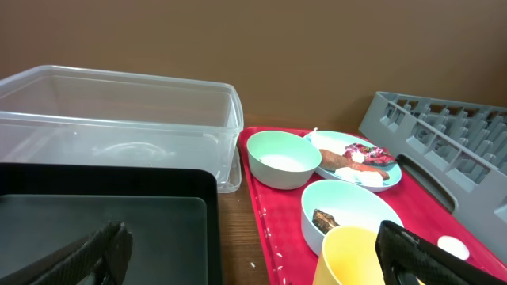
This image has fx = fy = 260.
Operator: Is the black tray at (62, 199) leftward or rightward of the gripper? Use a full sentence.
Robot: To center on the black tray at (62, 199), the arm must translate left.
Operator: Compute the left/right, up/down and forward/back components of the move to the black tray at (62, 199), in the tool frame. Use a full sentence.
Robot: It's 23.0 cm to the left, 12.3 cm down and 17.4 cm forward in the gripper's frame.
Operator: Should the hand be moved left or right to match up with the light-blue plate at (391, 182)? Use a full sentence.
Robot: For alignment with the light-blue plate at (391, 182), the direction of travel is right.
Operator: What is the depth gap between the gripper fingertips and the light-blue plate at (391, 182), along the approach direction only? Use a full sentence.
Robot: Counting only the direction the gripper points, the light-blue plate at (391, 182) is ahead of the jaw tips by 29.5 cm.
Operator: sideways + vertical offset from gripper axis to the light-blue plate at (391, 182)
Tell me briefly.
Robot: Go 23.7 cm to the right and 18.2 cm down.
